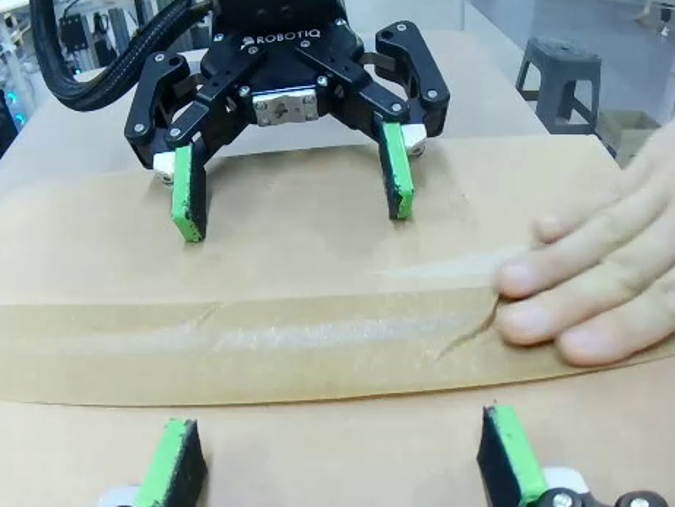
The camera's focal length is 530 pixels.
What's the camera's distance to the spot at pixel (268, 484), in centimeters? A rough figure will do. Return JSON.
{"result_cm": 15}
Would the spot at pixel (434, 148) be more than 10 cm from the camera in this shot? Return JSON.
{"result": true}
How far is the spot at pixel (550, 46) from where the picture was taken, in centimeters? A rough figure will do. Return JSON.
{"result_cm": 181}
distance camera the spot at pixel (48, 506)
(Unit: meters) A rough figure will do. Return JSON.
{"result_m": 0.13}
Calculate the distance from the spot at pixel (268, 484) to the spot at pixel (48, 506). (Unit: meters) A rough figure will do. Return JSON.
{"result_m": 0.07}
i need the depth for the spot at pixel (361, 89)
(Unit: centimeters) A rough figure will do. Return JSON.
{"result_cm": 23}
